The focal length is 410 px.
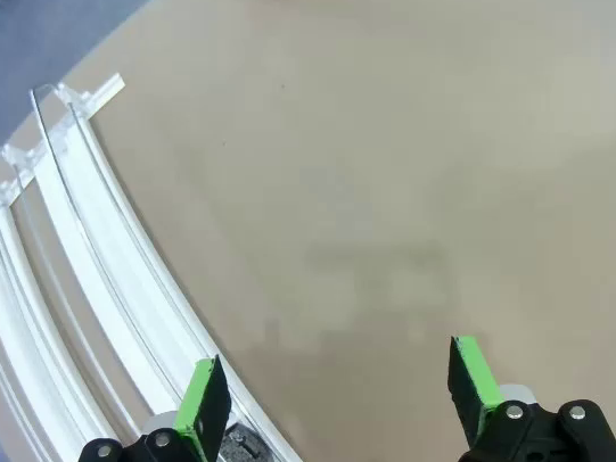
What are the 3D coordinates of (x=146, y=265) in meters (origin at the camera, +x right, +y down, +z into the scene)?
(-0.111, 0.023, 0.266)

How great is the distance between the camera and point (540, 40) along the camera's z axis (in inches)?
9.64

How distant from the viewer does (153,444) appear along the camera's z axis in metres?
0.088

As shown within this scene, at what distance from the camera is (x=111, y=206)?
278mm

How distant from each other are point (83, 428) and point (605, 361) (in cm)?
37.4

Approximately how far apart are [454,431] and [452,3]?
29.5 centimetres

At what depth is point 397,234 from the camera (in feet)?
0.799

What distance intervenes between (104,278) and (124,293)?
21 mm

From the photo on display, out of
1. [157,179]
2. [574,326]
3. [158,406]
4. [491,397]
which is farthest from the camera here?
[157,179]

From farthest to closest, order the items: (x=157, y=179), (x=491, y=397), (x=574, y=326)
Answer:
(x=157, y=179)
(x=574, y=326)
(x=491, y=397)

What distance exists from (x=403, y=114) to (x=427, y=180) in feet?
0.153

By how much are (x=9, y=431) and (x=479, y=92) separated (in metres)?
0.478

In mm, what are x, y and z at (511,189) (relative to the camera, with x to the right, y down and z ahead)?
(127, -27, 235)

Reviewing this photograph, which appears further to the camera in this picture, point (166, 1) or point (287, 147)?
point (166, 1)

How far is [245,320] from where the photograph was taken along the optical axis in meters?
0.252

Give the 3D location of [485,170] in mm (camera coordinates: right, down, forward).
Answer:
(111, -39, 240)

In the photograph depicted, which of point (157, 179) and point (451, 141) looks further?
point (157, 179)

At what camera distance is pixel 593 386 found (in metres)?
0.207

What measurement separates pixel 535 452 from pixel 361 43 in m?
0.264

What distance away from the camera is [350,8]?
0.894ft

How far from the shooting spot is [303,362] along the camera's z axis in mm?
242

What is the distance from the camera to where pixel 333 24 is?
272mm
